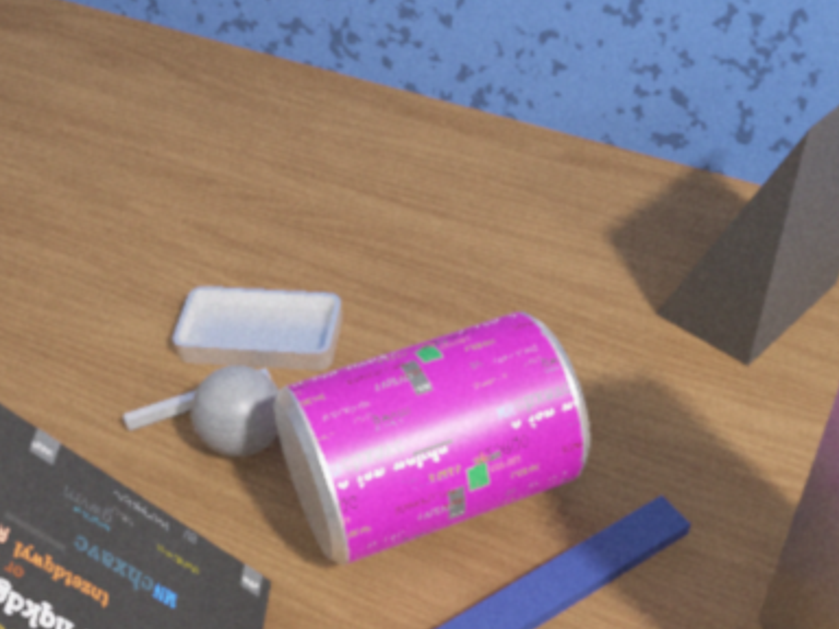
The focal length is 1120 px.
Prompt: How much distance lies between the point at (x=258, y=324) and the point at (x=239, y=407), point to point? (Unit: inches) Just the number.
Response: 3.6

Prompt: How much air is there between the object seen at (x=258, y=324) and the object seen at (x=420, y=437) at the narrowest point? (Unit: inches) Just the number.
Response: 2.2

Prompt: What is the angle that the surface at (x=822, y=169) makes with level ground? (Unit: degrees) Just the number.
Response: 90

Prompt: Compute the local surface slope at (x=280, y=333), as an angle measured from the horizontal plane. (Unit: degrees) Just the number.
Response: 0

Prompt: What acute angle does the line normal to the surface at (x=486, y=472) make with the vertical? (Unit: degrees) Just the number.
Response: 73

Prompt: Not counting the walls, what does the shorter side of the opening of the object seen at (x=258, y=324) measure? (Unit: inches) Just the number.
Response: 1.5

